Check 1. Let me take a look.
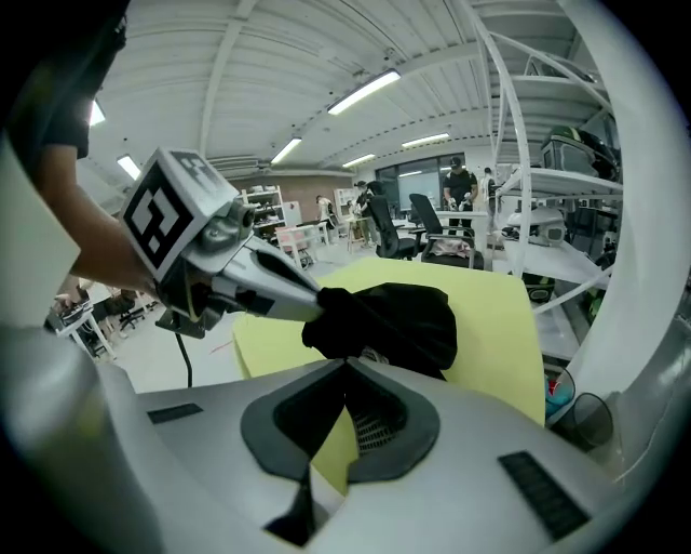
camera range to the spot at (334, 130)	3.0 metres
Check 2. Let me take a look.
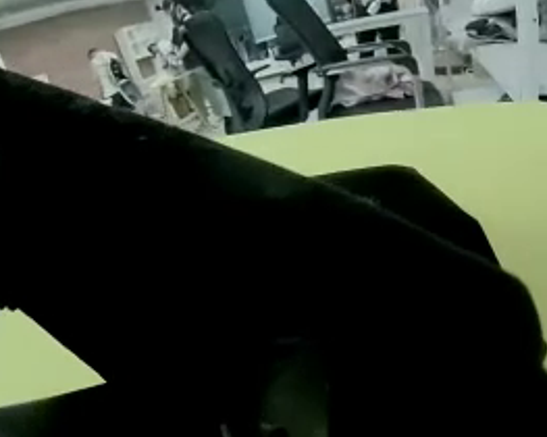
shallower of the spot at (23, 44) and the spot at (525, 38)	The spot at (525, 38)
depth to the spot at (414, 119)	0.4 metres
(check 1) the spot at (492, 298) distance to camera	0.3 metres
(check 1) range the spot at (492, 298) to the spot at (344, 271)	0.5 metres
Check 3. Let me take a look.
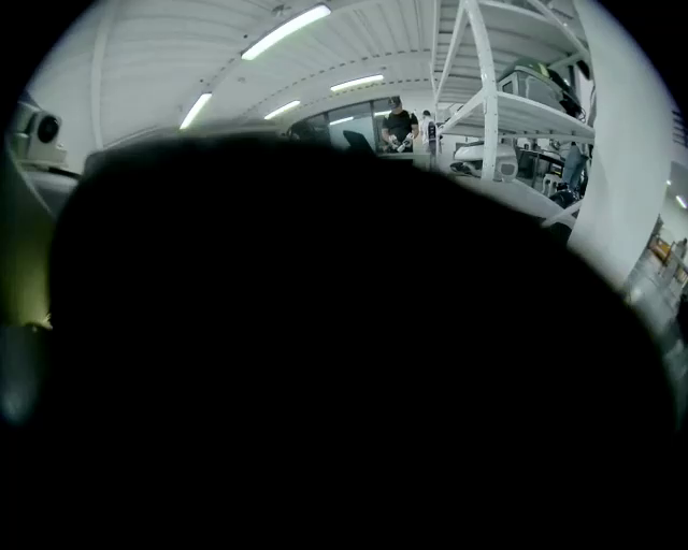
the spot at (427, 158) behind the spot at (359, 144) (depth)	0.5 metres
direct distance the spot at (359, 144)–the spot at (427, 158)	1.1 metres
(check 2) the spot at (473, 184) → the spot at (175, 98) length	3.5 metres
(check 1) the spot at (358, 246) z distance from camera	4.0 metres
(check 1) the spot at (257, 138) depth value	2.5 metres
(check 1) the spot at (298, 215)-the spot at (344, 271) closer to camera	The spot at (344, 271)
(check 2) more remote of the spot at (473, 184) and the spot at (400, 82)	The spot at (400, 82)
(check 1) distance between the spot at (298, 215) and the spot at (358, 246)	2.1 metres
